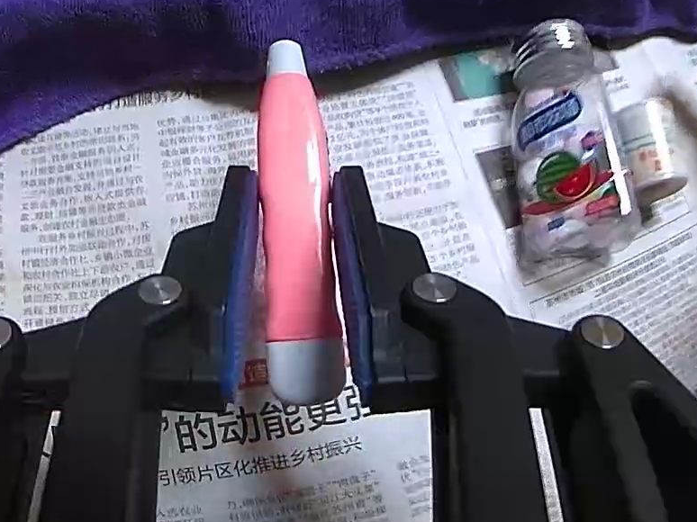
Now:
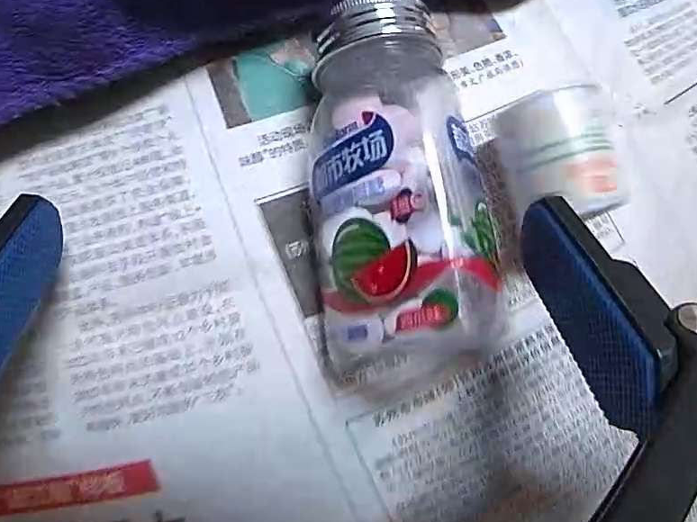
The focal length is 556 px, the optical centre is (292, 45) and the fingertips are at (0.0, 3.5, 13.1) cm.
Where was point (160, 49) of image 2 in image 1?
[420, 41]
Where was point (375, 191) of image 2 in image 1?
[571, 134]
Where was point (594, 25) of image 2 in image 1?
[675, 68]
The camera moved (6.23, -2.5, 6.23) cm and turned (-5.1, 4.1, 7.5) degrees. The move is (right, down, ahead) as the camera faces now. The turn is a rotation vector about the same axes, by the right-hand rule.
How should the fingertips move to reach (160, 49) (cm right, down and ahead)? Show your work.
Match in image 1: (420, 41)
Lens distortion: small
Without the rotation = (420, 41) rotated by (5.1, -4.1, -7.5) degrees = (375, -22)
Shift in x = 375 - 160 = 215 px
Pixels from centre = 375 - 292 = 83 px
Depth = (focal length * move right - pixels from centre * move ahead) / shift = (556 * 6.23 - 83 * 6.23) / 215 = (3463.88 - 517.09) / 215 = 2946.79 / 215 = 13.7 cm
Right of the camera = (x - centre x) * depth / focal length = (160 - 292) * 13.7 / 556 = -3.3 cm
Down from the camera = (y - centre y) * depth / focal length = (49 - 45) * 13.7 / 556 = 0.1 cm
Offset = (right, down, depth) - fingertips = (-3.3, 0.1, 13.7) - (0.0, 3.5, 13.1) = (-3.3, -3.4, 0.6) cm
Would closing now pinch that exact spot? no
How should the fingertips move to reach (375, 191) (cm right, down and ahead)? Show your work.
Match in image 1: (571, 134)
Lens distortion: too large to triangulate
Depth ≈ 10.3 cm
Right of the camera = (x - centre x) * depth / focal length = (375 - 292) * 10.3 / 556 = 1.5 cm
Down from the camera = (y - centre y) * depth / focal length = (191 - 45) * 10.3 / 556 = 2.7 cm
Offset = (right, down, depth) - fingertips = (1.5, 2.7, 10.3) - (0.0, 3.5, 13.1) = (1.5, -0.8, -2.8) cm
Would closing now pinch that exact spot? maybe
